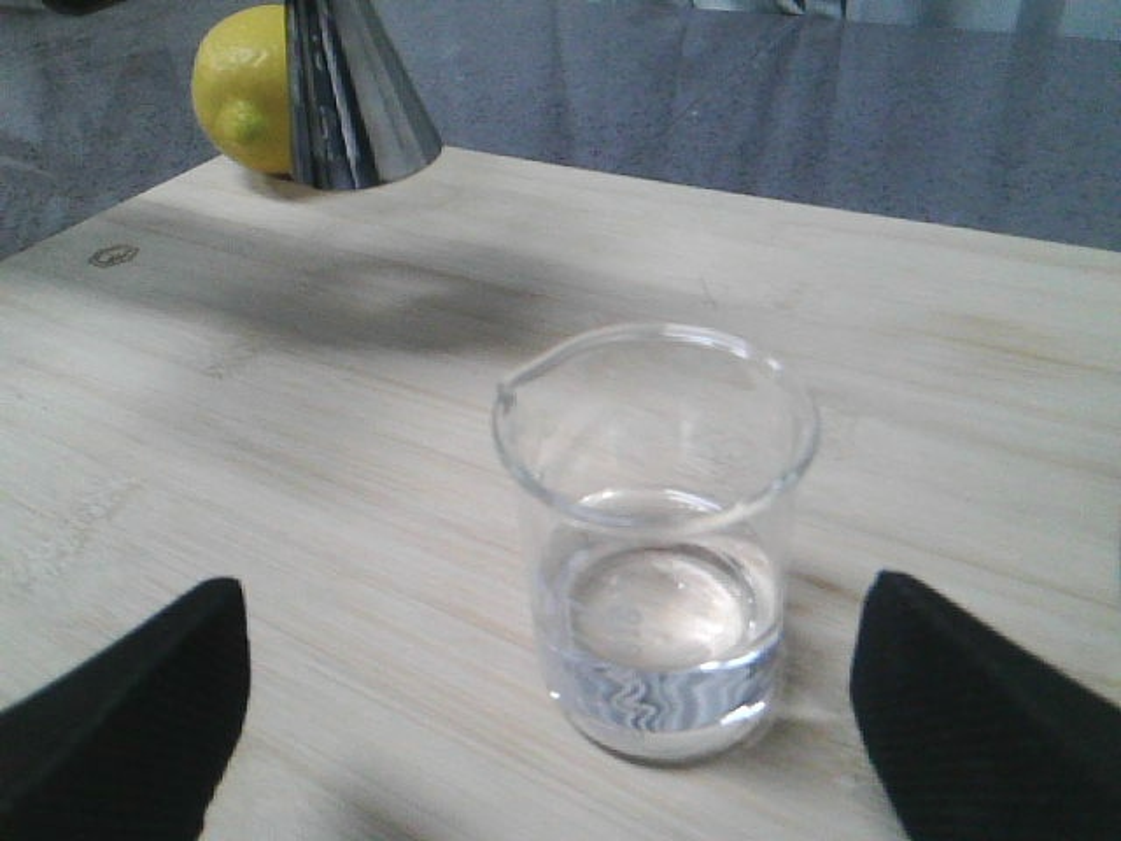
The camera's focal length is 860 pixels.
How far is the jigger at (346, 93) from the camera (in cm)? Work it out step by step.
Actual size ≈ 3.2 cm
Edges: (292, 95), (416, 91)
Size in pixels = √((416 − 292)² + (95 − 91)²) = 124 px
Distance = focal length × actual size ÷ size in pixels = 860 × 3.2 ÷ 124 = 22.2 cm
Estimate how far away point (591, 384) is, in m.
0.18
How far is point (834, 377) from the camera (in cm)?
23.5
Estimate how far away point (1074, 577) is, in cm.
17.6
